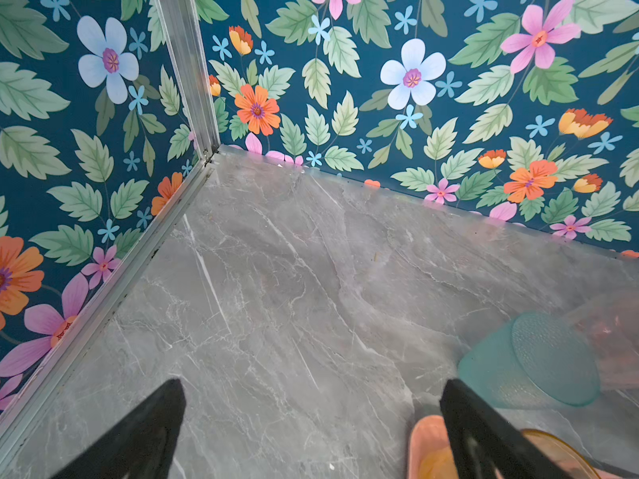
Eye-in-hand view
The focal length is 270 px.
quick q: pixel (334, 206) farther from cam than pixel (253, 421)? Return a boolean.

true

If you stretched a string from pixel (239, 448) straight to pixel (564, 186), how long would it be? Answer in meters. Round it. Digits only.

0.61

Is pixel (484, 108) less than 0.2 meters from the camera? Return a boolean.

false

